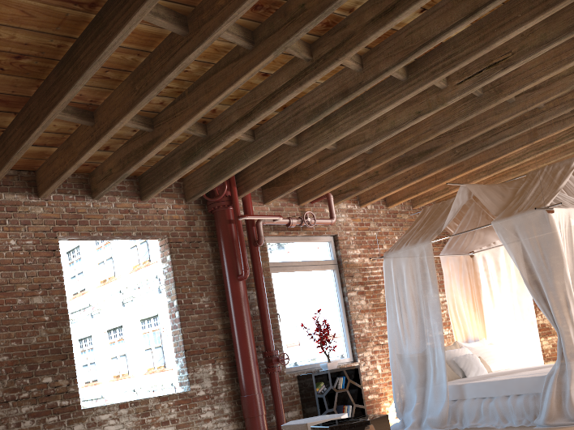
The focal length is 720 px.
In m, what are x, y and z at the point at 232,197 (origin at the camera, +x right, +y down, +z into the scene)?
(-0.64, -0.20, 8.50)

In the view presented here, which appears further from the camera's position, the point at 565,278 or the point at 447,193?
the point at 447,193

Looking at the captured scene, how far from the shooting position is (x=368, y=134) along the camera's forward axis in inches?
313

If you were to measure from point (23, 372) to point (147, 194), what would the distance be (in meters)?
2.37

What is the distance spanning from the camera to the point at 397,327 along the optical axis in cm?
828

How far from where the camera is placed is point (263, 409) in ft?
26.6

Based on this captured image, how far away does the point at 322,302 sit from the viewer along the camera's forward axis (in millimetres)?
9673

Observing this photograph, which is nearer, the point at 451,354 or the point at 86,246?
the point at 451,354

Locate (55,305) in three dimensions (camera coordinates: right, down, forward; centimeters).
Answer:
(-235, 92, 727)

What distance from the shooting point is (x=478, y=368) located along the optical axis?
844 centimetres

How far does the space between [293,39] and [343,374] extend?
5.05 meters

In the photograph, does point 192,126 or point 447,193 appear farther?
point 447,193

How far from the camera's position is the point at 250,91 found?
21.9ft

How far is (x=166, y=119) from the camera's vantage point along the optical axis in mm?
6647

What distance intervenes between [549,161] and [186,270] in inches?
209

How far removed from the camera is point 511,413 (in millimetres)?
7087

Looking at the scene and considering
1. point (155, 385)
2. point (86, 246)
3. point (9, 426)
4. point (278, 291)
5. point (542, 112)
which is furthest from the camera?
point (86, 246)

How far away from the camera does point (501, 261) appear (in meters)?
9.41

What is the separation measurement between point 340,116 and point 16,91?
3.11m

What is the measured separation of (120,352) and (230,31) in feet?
94.2

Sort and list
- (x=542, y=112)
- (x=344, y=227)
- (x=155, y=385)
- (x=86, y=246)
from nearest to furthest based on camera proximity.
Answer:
(x=542, y=112)
(x=344, y=227)
(x=155, y=385)
(x=86, y=246)

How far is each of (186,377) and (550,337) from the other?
5783mm

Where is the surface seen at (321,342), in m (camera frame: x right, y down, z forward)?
(0.45, 1.66, 9.16)
